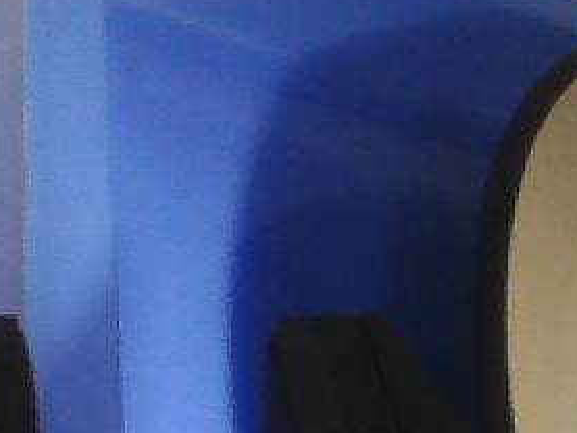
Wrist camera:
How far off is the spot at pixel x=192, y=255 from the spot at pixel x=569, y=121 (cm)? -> 7.9 cm
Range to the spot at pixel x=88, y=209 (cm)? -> 13.8 cm
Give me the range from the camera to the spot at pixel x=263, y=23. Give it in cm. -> 21.0 cm
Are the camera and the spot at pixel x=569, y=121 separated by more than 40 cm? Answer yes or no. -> no
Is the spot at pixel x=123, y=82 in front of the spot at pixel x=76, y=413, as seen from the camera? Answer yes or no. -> no
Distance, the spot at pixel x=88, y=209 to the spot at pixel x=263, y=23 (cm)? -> 8.5 cm
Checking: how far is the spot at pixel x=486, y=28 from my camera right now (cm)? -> 23.6 cm
